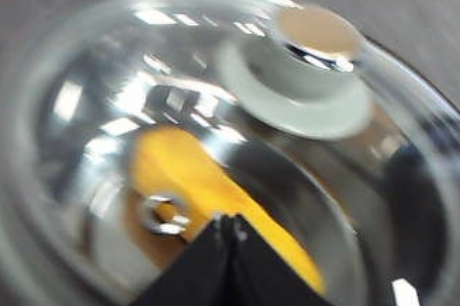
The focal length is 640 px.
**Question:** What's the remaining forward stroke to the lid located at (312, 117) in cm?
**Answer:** 12.3

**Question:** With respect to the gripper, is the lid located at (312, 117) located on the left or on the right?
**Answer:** right

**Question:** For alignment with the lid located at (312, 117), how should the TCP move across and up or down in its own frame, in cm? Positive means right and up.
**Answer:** (3.4, -2.2)

